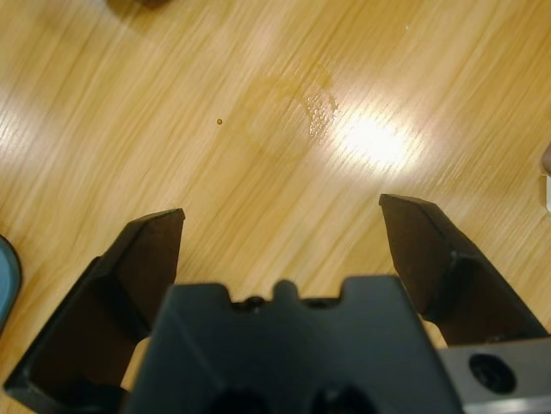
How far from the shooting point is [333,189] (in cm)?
19.0

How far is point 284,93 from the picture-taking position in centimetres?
18.1

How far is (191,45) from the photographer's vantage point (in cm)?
17.6

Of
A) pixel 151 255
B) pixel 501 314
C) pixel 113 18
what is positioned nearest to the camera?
pixel 501 314

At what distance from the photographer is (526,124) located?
0.614 feet

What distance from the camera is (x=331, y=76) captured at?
7.12 inches

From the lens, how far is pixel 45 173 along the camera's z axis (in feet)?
0.600

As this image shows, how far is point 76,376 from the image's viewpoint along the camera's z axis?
0.201ft

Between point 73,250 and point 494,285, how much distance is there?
0.245 m

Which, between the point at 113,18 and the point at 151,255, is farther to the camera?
the point at 113,18

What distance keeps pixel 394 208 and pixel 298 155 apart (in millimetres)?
98

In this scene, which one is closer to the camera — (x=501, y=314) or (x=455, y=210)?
(x=501, y=314)

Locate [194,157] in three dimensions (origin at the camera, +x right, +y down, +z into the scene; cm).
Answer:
(-6.3, -4.8, 18.5)

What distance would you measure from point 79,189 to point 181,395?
0.661ft

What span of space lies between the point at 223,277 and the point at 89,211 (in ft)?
0.358

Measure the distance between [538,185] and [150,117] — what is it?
0.969 feet

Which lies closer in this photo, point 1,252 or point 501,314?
point 501,314

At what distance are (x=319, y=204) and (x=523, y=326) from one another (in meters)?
0.142

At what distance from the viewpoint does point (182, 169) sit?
0.609 ft

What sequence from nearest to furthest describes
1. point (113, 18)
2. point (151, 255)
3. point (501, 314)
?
point (501, 314), point (151, 255), point (113, 18)

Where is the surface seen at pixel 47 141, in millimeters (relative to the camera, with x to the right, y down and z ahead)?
(-168, -59, 181)

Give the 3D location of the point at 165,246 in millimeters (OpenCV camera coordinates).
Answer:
(-45, 9, 100)

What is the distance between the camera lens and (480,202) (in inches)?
7.61
